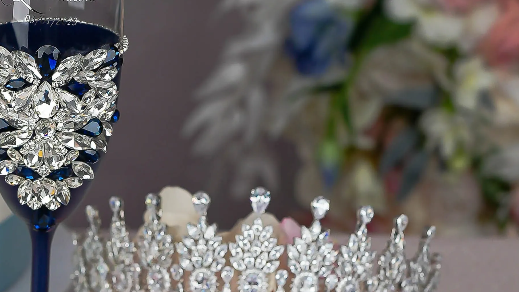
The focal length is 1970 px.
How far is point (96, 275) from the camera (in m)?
0.898
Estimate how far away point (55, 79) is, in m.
0.788
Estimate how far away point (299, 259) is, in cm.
85.3
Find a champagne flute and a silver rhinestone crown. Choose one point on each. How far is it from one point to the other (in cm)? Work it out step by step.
Champagne flute: pixel (48, 77), depth ≈ 78.8 cm
Silver rhinestone crown: pixel (256, 276), depth ≈ 85.4 cm
Offset in the image plane ≈ 11.5 cm
Depth offset = 85.4 - 78.8 = 6.6 cm
Total distance = √(offset in the image plane² + depth offset²) = √(11.5² + 6.6²) = 13.3 cm
